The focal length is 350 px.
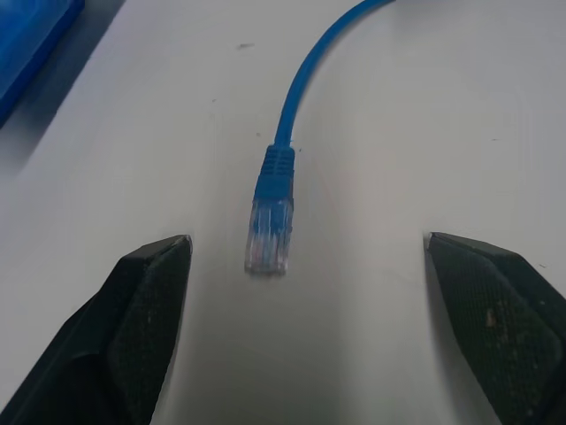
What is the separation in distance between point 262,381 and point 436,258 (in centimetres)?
5.9

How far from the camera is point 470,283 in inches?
3.07

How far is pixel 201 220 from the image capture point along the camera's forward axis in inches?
4.47

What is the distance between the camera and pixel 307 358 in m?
0.093

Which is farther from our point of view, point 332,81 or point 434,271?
point 332,81

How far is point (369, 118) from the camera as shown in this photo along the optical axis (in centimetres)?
12.9

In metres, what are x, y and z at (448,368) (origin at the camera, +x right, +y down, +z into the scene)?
(0.043, 0.040, 0.089)

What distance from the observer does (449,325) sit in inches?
3.70

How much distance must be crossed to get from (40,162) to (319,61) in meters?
0.118

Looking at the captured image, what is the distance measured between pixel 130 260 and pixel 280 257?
43 millimetres

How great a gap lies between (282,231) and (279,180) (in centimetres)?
1.7

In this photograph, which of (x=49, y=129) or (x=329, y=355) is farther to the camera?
(x=49, y=129)

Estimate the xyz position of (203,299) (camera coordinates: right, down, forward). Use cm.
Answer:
(-2.3, 2.5, 10.1)

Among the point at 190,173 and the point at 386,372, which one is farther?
the point at 190,173

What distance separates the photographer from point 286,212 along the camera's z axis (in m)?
0.104

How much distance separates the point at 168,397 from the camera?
8.8 centimetres

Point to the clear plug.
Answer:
(267,239)

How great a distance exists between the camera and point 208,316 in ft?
0.322
